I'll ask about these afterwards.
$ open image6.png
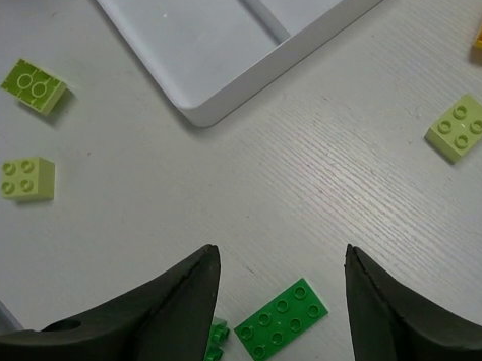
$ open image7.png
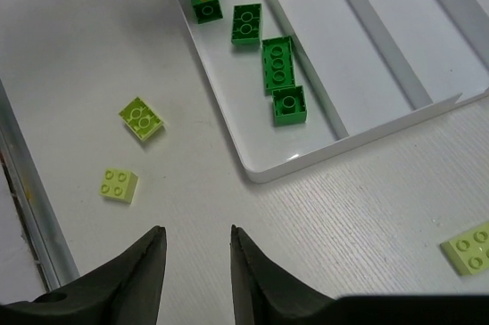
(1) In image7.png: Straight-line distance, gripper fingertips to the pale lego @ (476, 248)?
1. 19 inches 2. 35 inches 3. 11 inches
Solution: 3. 11 inches
